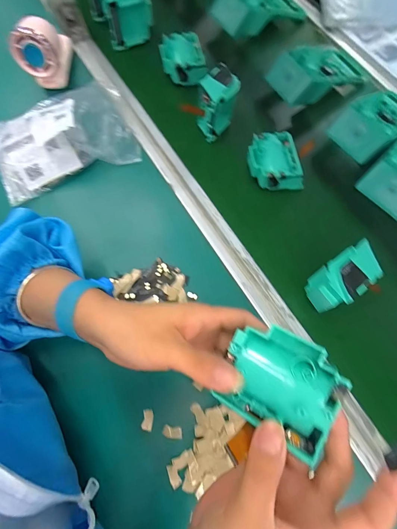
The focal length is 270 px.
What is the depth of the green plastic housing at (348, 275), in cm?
33.4
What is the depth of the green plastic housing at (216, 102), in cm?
41.7
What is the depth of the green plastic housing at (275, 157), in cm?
41.3
